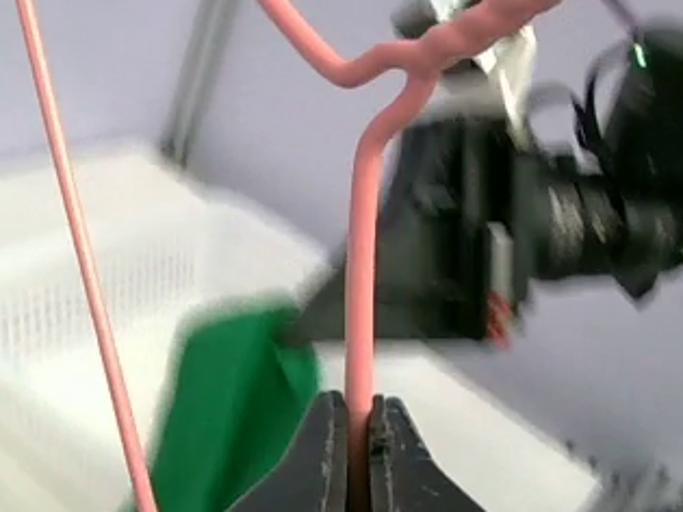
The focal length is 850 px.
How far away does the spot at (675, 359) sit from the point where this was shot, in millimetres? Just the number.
872
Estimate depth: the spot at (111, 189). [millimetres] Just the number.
984
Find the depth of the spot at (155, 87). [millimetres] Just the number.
1094
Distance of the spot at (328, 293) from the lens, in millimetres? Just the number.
349
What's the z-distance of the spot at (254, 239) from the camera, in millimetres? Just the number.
838
